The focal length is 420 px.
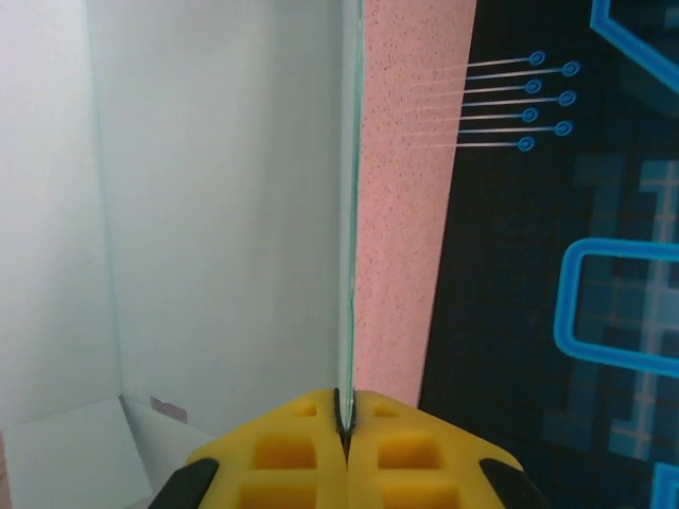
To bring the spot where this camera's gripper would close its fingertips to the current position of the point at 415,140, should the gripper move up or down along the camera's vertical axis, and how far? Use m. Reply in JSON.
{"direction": "up", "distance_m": 0.156}

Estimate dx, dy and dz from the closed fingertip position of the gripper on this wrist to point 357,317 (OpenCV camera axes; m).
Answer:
(0.012, 0.015, 0.261)

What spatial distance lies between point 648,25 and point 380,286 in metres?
0.425

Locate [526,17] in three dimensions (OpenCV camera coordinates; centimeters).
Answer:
(23.7, -30.9, 52.5)

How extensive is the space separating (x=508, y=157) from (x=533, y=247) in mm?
117

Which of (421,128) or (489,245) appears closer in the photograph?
(421,128)

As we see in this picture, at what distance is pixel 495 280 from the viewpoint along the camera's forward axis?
50.2 cm

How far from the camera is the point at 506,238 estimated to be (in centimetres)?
50.3

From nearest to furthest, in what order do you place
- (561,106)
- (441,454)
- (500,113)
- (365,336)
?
(441,454) → (365,336) → (561,106) → (500,113)

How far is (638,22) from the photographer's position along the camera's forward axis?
1.525 feet

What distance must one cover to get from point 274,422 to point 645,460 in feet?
1.626

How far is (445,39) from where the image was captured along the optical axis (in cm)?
47.0

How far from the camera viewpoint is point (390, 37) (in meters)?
0.354

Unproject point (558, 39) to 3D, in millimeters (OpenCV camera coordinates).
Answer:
(266, -268, 503)

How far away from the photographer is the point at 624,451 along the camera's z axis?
0.422 meters

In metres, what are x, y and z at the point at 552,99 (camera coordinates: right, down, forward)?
(0.255, -0.193, 0.497)

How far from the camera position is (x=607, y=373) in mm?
437

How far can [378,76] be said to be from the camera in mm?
343

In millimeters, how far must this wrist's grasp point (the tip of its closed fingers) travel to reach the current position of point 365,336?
282

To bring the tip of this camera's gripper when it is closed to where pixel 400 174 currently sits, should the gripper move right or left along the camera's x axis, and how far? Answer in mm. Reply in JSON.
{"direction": "right", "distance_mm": 56}

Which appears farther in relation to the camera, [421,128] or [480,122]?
[480,122]

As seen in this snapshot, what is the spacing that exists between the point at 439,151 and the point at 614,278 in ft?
0.778

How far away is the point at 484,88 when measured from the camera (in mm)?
538

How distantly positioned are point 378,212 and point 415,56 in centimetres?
16.4

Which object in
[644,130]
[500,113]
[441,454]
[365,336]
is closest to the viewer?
[441,454]

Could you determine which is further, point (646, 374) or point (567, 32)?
point (567, 32)

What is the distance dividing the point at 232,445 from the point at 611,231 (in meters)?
0.499
